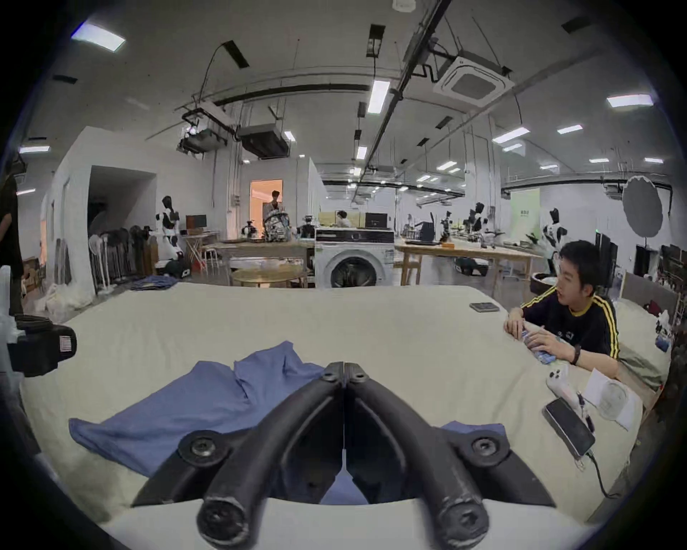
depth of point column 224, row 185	509 centimetres
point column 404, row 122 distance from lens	631 centimetres
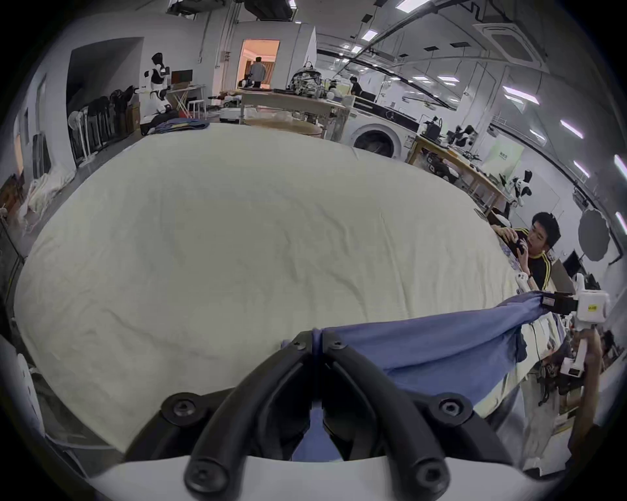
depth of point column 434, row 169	353 centimetres
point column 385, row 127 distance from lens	117 centimetres
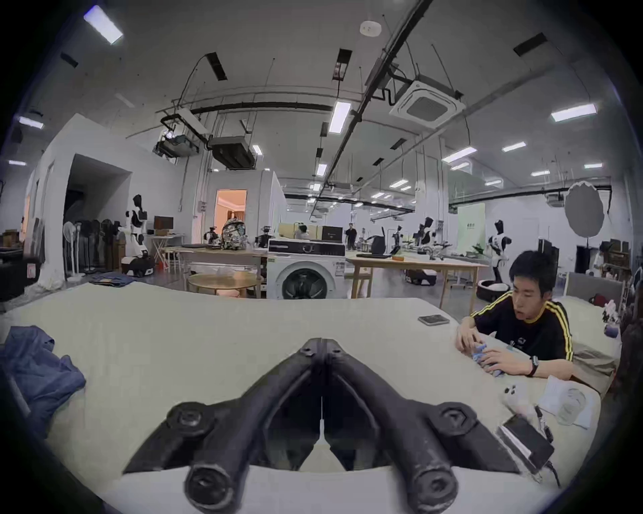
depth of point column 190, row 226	502 centimetres
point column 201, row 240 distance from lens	568 centimetres
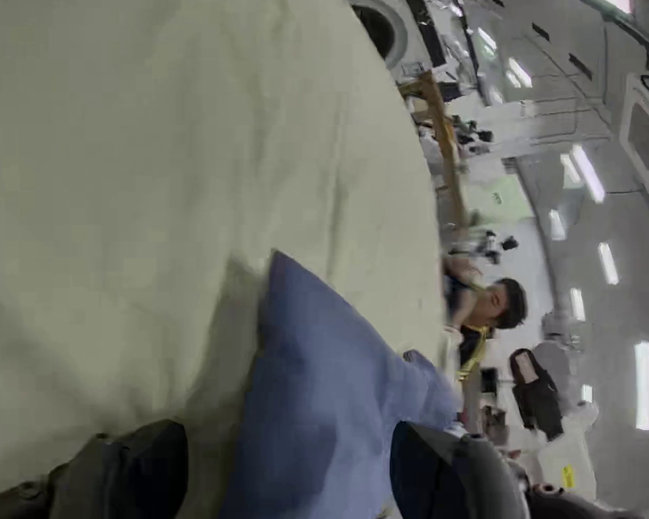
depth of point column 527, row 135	561 centimetres
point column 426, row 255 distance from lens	71 centimetres
